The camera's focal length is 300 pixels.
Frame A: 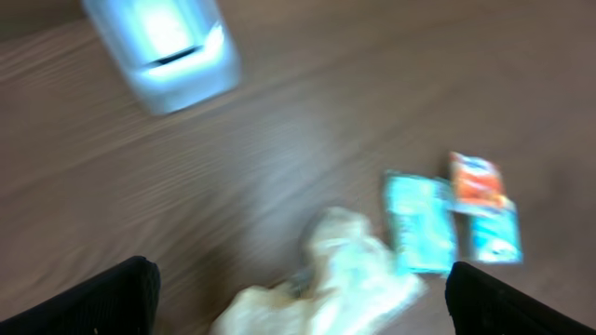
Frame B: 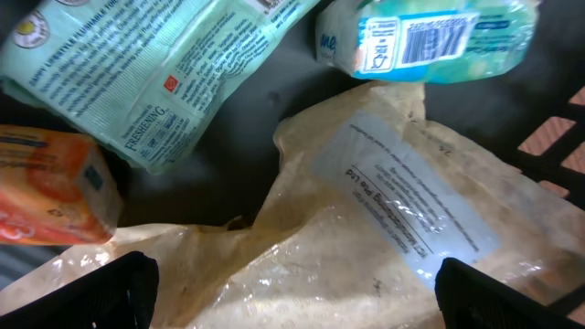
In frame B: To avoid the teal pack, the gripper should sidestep right.
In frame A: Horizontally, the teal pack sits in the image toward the right.
